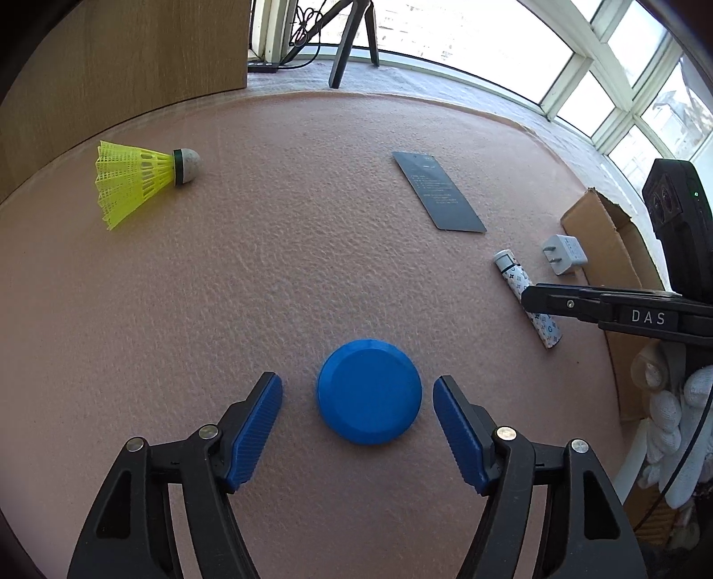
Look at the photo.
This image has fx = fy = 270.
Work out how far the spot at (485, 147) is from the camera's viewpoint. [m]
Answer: 0.289 m
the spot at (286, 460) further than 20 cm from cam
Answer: No
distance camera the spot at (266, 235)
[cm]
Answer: 15.6 cm
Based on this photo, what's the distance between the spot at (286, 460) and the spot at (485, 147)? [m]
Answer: 0.386 m
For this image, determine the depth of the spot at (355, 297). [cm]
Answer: 15.3 cm
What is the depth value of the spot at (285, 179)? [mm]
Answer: 180 mm
